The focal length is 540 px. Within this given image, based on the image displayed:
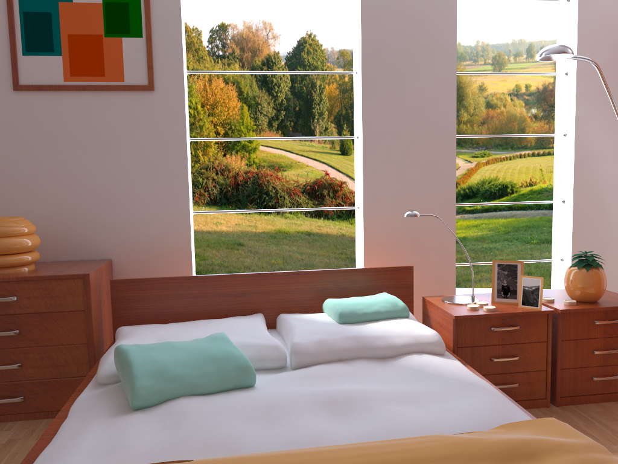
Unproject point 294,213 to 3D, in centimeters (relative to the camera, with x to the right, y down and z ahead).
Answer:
(-13, -17, 487)

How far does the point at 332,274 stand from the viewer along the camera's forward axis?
2564 millimetres

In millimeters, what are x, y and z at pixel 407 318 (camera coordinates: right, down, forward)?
(415, 362, 2254)

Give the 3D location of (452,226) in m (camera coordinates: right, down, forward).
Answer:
(0.77, -0.03, 2.89)

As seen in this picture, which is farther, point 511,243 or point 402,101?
point 511,243

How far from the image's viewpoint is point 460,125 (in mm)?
4788

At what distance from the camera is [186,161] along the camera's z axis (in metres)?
2.67

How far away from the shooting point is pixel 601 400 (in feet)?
7.63

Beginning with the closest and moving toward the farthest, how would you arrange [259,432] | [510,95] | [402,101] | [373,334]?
[259,432] → [373,334] → [402,101] → [510,95]

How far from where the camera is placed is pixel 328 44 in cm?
476

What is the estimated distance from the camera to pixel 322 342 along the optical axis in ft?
6.62

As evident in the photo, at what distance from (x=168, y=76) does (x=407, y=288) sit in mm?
1562

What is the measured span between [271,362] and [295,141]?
10.2ft

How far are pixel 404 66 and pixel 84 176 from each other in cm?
170

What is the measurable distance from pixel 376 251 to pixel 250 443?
1.60 m

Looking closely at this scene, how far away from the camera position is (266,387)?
177cm

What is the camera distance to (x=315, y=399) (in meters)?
1.65

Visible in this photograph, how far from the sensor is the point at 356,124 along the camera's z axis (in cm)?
288

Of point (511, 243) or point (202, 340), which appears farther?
point (511, 243)

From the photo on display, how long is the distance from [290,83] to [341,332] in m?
3.18

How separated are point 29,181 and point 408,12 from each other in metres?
2.06

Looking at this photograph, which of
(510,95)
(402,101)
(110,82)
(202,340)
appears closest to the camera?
(202,340)

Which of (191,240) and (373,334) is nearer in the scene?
(373,334)
